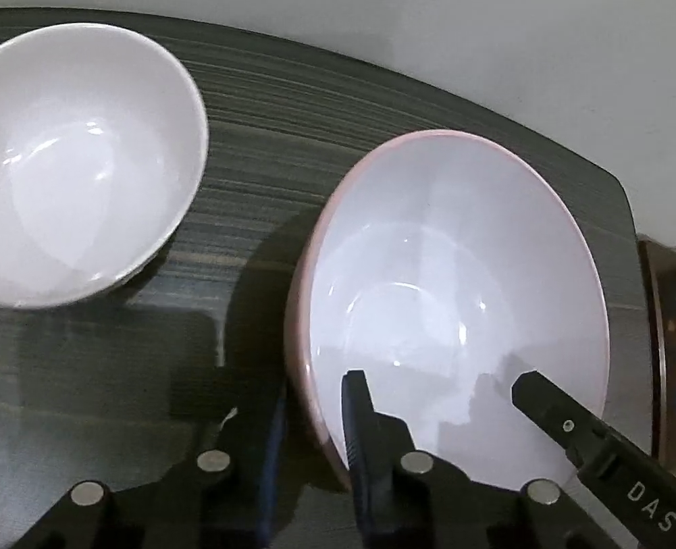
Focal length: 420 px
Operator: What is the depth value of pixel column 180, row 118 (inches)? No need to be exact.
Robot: 6 in.
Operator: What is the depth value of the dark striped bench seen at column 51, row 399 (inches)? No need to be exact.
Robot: 5 in.
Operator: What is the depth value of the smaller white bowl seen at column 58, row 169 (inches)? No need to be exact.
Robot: 6 in.
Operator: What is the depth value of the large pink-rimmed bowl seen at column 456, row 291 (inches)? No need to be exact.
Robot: 8 in.
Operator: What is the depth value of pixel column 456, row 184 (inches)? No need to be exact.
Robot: 7 in.
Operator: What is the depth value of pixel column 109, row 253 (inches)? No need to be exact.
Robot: 6 in.
